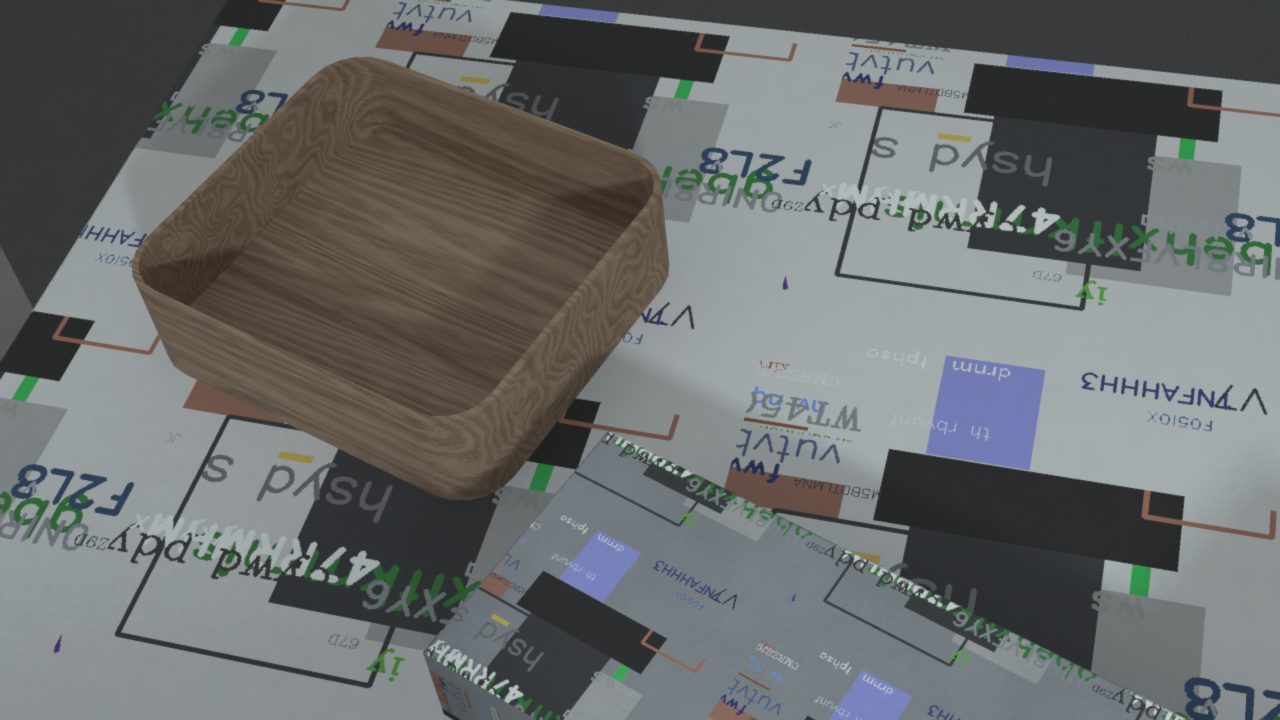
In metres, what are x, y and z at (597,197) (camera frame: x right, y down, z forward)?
(-0.014, -0.052, 0.570)

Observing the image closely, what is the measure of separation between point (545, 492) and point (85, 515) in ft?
0.444

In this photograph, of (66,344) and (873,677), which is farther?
(66,344)

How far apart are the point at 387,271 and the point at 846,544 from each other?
176 mm

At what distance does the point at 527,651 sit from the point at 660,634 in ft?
0.109

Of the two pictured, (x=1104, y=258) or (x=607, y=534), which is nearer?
(x=607, y=534)

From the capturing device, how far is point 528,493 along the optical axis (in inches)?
20.19

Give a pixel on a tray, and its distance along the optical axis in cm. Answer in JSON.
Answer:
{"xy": [408, 272], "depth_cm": 56.8}

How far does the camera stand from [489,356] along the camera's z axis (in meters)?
0.543

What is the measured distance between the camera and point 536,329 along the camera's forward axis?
21.60 inches

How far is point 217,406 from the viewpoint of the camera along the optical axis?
1.783 ft

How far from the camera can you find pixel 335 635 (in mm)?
488

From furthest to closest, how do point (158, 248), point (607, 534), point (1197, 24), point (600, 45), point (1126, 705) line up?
point (1197, 24) → point (600, 45) → point (158, 248) → point (607, 534) → point (1126, 705)

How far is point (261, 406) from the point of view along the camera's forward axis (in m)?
0.538

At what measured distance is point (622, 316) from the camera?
1.776ft

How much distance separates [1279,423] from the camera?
50.7 cm

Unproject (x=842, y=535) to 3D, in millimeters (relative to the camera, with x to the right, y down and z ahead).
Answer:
(56, 49, 495)
